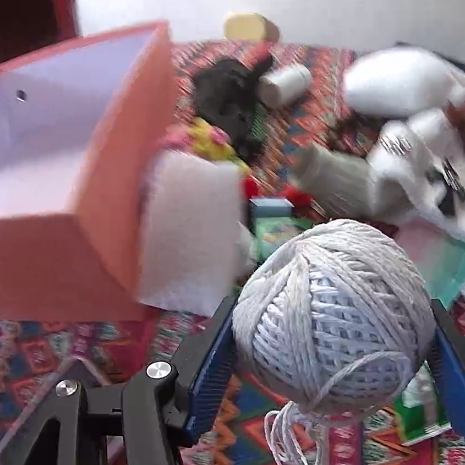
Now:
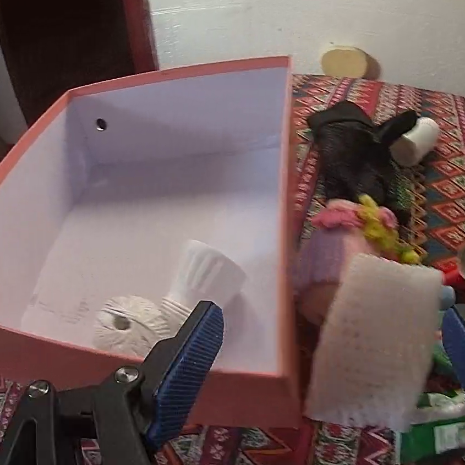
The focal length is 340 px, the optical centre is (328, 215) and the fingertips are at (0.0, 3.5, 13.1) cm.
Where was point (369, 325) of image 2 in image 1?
[174, 210]
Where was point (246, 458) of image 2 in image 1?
[100, 349]
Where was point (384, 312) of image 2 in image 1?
[186, 199]
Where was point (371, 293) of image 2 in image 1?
[175, 183]
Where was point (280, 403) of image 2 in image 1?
[96, 269]
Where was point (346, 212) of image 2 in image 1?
[179, 132]
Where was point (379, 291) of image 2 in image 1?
[181, 181]
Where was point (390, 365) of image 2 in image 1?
[195, 247]
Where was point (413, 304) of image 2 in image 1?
[212, 193]
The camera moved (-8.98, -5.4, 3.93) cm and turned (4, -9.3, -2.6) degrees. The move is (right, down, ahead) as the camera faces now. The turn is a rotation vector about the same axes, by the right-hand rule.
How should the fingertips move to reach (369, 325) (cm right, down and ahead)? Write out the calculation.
Same point in image 1: (174, 210)
Lens distortion: too large to triangulate
Estimated depth ≈ 18.3 cm
Right of the camera ≈ 2.3 cm
Down from the camera ≈ 6.1 cm
From the fingertips = (right, down, depth) - fingertips = (2.3, 6.1, 18.3) - (0.0, 3.5, 13.1) = (2.3, 2.6, 5.2) cm
Between the fingers? no
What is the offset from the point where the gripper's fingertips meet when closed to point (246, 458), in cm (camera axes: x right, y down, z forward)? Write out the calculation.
Same point in image 1: (100, 349)
Lens distortion: too large to triangulate
Estimated depth ≈ 18.1 cm
Right of the camera ≈ -5.5 cm
Down from the camera ≈ 16.4 cm
From the fingertips = (right, down, depth) - fingertips = (-5.5, 16.4, 18.1) - (0.0, 3.5, 13.1) = (-5.5, 12.9, 5.0) cm
Between the fingers? no
